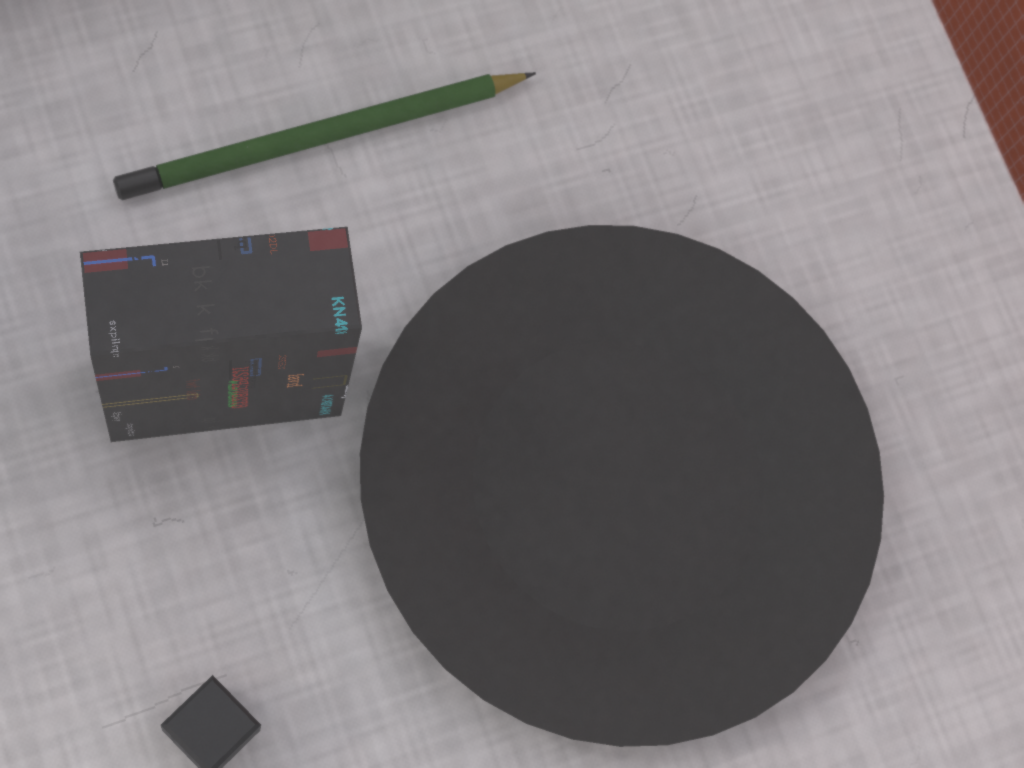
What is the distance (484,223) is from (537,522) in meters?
0.104

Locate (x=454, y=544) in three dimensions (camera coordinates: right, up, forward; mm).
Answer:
(-18, -50, 561)

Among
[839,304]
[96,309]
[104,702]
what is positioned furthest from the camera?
[839,304]

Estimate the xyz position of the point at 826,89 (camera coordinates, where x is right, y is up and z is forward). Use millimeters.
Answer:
(112, 105, 637)

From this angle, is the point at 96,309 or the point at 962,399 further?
the point at 962,399

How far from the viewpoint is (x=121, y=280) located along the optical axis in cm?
48.1

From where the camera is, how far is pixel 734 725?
55.2cm

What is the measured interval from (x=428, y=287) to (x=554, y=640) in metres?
0.124

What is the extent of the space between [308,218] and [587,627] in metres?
0.162

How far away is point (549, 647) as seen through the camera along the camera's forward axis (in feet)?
1.824

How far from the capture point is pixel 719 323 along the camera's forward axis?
59.4 cm

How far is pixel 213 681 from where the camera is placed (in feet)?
1.727

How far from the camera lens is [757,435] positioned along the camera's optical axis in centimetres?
59.1

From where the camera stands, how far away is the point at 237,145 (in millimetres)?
589

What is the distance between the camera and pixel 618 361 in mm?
592

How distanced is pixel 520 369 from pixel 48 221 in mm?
160

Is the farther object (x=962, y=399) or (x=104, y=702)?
(x=962, y=399)
